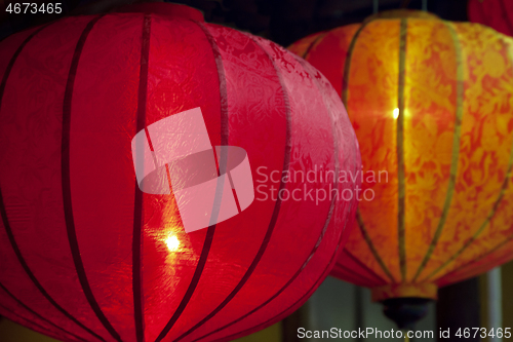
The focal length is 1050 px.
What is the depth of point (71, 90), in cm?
107.1
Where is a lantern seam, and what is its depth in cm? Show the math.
Pixel: (402, 151)
Edges: (402, 278), (404, 17)
Size in the image = sqrt((404 - 402)**2 + (278 - 17)**2) = 261 px
Actual size ~ 33.6 cm
Distance from the camera = focal length * actual size / size in the image = 1050 * 33.6 / 261 = 135.2 cm
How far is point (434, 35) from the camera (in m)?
1.405
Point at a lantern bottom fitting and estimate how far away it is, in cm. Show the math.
Pixel: (404, 291)
Edges: (372, 293), (437, 289)
Size in the image = sqrt((437 - 372)**2 + (293 - 289)**2) = 65 px
Actual size ~ 9.0 cm
Distance from the camera = focal length * actual size / size in the image = 1050 * 9.0 / 65 = 145.4 cm
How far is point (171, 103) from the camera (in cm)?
107.2
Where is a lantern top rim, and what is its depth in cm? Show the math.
Pixel: (401, 14)
Edges: (365, 17), (437, 15)
Size in the image = sqrt((437 - 365)**2 + (17 - 15)**2) = 72 px
Actual size ~ 10.1 cm
Distance from the camera = focal length * actual size / size in the image = 1050 * 10.1 / 72 = 147.3 cm
